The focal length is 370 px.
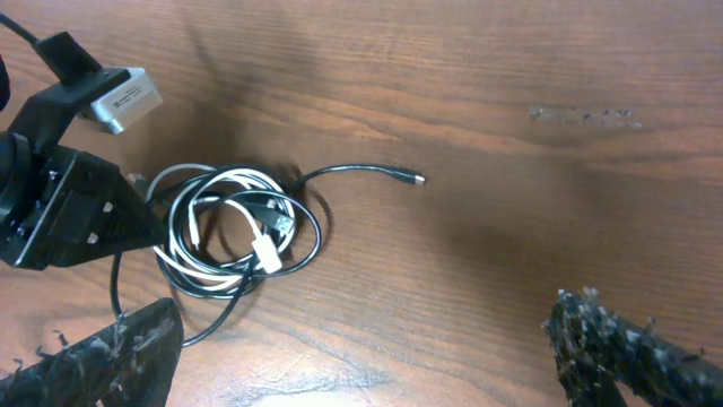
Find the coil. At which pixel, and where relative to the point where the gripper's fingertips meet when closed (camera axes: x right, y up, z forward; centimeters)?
(232, 226), offset (-10.5, 1.4, 21.0)

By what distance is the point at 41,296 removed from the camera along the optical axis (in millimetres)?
310

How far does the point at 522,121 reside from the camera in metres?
0.30

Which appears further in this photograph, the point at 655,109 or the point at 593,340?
the point at 655,109

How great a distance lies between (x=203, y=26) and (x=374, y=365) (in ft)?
1.25

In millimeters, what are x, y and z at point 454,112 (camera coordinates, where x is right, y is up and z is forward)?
(81, 75, 309)

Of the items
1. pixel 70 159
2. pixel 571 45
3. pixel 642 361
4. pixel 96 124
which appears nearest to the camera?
pixel 642 361

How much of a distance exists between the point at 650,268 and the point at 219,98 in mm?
377

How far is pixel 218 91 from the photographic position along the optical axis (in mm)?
359

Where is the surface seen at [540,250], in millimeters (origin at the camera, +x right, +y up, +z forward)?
(129, -34, 259)

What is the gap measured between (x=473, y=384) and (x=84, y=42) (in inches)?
20.68

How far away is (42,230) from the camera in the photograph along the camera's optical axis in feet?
0.63

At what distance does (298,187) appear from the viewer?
0.31 meters

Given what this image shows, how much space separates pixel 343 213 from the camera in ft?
0.96

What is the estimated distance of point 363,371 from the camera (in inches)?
9.85

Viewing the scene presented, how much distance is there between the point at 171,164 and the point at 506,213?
0.962ft

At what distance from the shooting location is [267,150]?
1.066 feet

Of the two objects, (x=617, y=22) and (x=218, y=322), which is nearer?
(x=218, y=322)
